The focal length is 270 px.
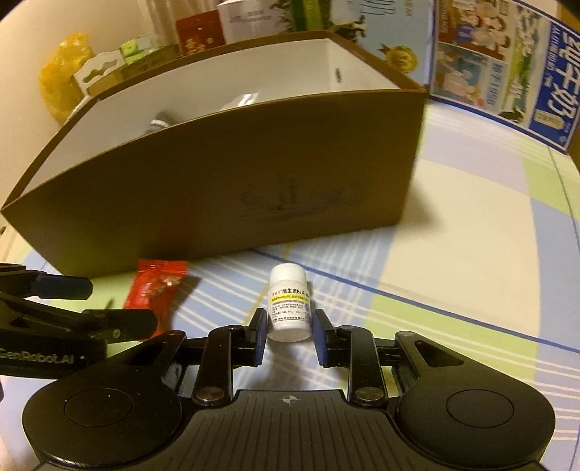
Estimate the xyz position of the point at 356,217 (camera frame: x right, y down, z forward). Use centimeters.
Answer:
(5.1, -2.5, 20.2)

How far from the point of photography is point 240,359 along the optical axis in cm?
9.4

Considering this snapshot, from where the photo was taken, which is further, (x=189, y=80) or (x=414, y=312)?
(x=189, y=80)

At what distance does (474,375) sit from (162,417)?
3.11 inches

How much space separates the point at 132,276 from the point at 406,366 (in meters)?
0.233

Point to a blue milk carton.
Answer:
(507, 62)

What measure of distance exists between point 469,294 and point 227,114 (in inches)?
7.92

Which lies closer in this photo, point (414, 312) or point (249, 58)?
point (414, 312)

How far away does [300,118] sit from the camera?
13.1cm

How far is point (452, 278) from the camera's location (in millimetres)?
180

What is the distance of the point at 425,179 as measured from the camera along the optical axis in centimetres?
24.5

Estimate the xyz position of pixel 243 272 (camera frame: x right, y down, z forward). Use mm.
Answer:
(-37, 17, 209)

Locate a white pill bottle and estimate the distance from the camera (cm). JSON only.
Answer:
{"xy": [289, 304], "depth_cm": 13.6}

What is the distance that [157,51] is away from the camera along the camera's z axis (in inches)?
34.15

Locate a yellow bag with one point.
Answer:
(61, 83)

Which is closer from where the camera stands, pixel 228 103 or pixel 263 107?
pixel 263 107

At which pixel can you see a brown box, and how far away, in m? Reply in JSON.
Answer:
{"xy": [217, 196], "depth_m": 0.168}

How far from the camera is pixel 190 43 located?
38.6 cm

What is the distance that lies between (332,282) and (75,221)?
0.204 metres

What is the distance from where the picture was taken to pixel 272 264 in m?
0.210

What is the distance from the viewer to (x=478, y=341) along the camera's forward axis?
0.488ft
